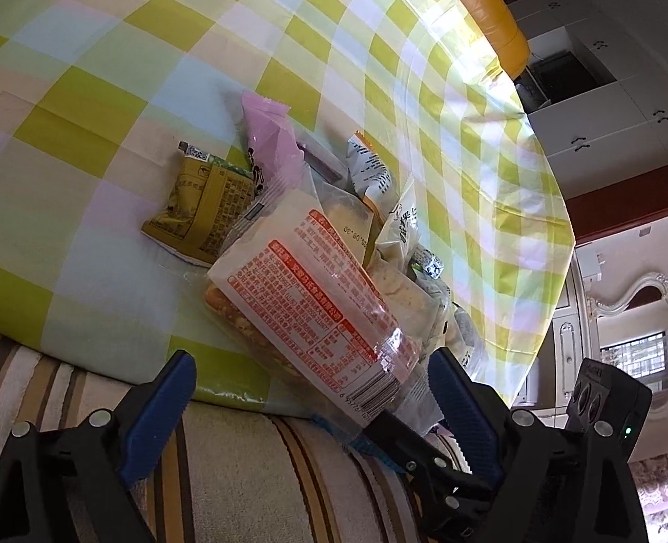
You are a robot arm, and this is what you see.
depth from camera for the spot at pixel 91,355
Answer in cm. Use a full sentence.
Relative to the camera, the spot at pixel 91,355 sits at a depth of 9.8 cm.
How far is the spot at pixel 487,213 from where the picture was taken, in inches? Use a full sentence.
The z-distance from the camera to the spot at pixel 487,213 is 19.6 in.
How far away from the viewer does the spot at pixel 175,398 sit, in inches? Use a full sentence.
The estimated depth of the spot at pixel 175,398 from the camera is 3.4 in.
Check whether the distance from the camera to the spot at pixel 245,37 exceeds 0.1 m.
yep
